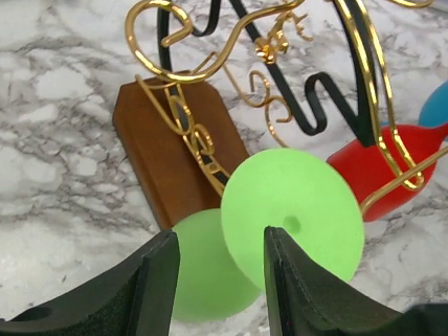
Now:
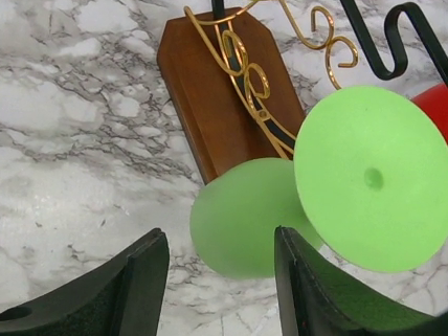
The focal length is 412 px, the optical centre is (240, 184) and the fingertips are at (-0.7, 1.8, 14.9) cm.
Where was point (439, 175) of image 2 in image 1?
[346, 217]
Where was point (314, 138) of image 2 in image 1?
[237, 194]
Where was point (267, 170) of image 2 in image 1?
[213, 218]
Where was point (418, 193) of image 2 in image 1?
[329, 234]
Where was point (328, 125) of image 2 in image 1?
[249, 182]
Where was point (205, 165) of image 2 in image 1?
[162, 217]
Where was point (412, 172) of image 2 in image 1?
[324, 216]
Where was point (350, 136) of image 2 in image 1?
[269, 190]
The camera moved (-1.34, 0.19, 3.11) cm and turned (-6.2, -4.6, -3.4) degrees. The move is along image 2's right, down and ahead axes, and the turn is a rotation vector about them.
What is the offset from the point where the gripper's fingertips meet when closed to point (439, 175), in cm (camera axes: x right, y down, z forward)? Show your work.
Same point in image 1: (346, 217)
Lens distortion: small
Corrected for the turn = (346, 217) rotated by (6.2, 4.6, 3.4) degrees = (381, 180)
Parallax in x = 381 − 439 = -58 px
Pixels from centre = 381 − 240 = 141 px
Depth = (focal length × move right − pixels from centre × move ahead) / parallax = (412 × (-1.34) − 141 × 3.11) / (-58) = (-552.08 − 438.51) / (-58) = -990.59 / (-58) = 17.1 cm
Right of the camera = (x − centre x) × depth / focal length = (439 − 240) × 17.1 / 412 = 8.3 cm
Down from the camera = (y − centre y) × depth / focal length = (175 − 184) × 17.1 / 412 = -0.4 cm
From the fingertips = (right, down, depth) − fingertips = (8.3, -0.4, 17.1) − (-0.7, 1.8, 14.9) = (9.0, -2.2, 2.2) cm
Between the fingers? no
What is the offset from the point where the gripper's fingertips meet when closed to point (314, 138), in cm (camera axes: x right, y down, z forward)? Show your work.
Same point in image 1: (237, 194)
Lens distortion: small
Corrected for the turn = (237, 194) rotated by (6.2, 4.6, 3.4) degrees = (271, 150)
Parallax in x = 271 − 314 = -43 px
Pixels from centre = 271 − 240 = 31 px
Depth = (focal length × move right − pixels from centre × move ahead) / parallax = (412 × (-1.34) − 31 × 3.11) / (-43) = (-552.08 − 96.41) / (-43) = -648.49 / (-43) = 15.1 cm
Right of the camera = (x − centre x) × depth / focal length = (314 − 240) × 15.1 / 412 = 2.7 cm
Down from the camera = (y − centre y) × depth / focal length = (138 − 184) × 15.1 / 412 = -1.7 cm
From the fingertips = (right, down, depth) − fingertips = (2.7, -1.7, 15.1) − (-0.7, 1.8, 14.9) = (3.4, -3.5, 0.2) cm
Between the fingers? no
